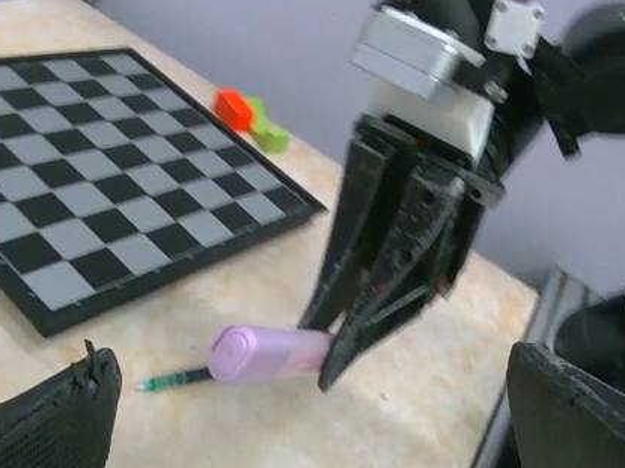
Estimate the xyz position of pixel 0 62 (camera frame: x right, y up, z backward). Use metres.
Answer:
(-0.301, 0.165, -0.639)

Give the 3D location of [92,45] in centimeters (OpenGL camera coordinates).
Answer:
(-25.9, 22.1, -78.2)

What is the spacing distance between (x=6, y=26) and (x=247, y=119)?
0.290 metres

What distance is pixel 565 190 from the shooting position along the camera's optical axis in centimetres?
74.1

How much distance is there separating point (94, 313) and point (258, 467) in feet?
0.512

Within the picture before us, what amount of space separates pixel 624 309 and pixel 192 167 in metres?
0.393

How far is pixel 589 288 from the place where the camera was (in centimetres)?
77.1

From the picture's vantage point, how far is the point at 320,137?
0.852m

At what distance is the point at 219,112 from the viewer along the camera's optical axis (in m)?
0.756

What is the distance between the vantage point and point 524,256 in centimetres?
79.3

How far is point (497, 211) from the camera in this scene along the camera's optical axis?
78.7 cm

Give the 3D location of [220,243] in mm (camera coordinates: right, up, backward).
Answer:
(-78, -8, -553)

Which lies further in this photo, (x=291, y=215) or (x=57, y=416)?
(x=291, y=215)

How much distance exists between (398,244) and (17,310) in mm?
286

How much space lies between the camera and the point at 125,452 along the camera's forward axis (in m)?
0.397

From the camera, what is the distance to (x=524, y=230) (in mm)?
781

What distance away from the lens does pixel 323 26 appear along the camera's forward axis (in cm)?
79.2

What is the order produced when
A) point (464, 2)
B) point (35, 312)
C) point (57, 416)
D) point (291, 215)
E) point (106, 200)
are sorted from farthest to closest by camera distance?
point (291, 215), point (106, 200), point (35, 312), point (464, 2), point (57, 416)

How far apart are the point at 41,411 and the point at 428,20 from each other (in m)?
0.295

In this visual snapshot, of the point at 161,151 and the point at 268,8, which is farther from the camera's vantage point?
the point at 268,8

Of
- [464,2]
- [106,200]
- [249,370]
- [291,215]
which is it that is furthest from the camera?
[291,215]

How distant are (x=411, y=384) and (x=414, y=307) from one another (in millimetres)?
208

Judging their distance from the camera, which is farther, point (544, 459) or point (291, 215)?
point (291, 215)
